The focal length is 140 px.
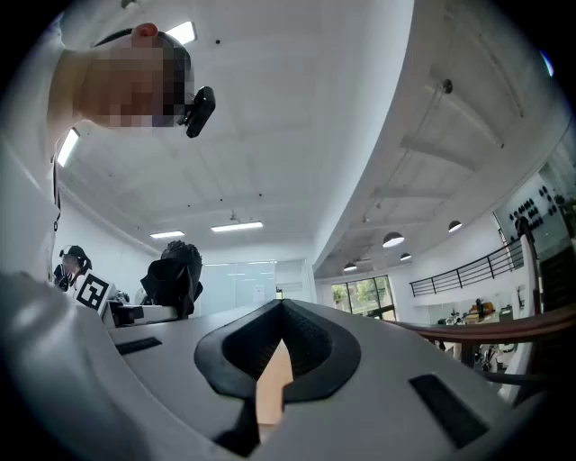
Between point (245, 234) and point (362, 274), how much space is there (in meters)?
3.596

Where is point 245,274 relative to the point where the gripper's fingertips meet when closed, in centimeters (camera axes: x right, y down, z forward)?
(-83.8, 78.6, 233.2)

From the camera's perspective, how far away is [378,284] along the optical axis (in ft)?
12.654

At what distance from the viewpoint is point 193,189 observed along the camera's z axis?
194.0 centimetres

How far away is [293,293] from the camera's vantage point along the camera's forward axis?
3509mm

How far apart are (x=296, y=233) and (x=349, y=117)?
2.243 m

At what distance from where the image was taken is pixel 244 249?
2.649 m

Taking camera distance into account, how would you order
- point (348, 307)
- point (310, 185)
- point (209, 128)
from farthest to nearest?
point (348, 307) > point (310, 185) > point (209, 128)

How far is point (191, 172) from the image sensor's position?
165.0cm

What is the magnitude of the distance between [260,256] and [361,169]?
2.299m

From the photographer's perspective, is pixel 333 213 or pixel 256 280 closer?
pixel 333 213

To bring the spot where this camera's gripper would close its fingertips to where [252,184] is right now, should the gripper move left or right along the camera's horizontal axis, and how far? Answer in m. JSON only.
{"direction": "left", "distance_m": 0.576}

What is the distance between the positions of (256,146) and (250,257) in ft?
6.385

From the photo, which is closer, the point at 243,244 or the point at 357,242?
the point at 243,244

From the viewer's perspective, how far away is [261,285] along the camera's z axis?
2.341m

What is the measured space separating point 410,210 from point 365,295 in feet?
9.397

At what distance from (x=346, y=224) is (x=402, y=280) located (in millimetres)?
4417

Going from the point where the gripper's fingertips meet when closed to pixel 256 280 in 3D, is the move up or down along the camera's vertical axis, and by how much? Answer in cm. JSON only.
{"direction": "down", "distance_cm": 88.1}

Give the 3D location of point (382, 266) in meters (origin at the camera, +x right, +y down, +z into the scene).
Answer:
(2.573, 1.000, 3.277)

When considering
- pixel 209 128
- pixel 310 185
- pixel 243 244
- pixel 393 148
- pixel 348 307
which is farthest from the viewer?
pixel 348 307

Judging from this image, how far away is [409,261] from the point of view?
12.148 feet

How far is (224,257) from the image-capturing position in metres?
2.571

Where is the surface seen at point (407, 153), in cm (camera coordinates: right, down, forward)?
(173.2, -113.0, 145.5)

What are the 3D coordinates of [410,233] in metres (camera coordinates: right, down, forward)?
(3.773, 0.108, 3.381)

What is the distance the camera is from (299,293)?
11.445 feet

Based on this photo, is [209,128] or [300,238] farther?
[300,238]

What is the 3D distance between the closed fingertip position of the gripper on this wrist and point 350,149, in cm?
101.0
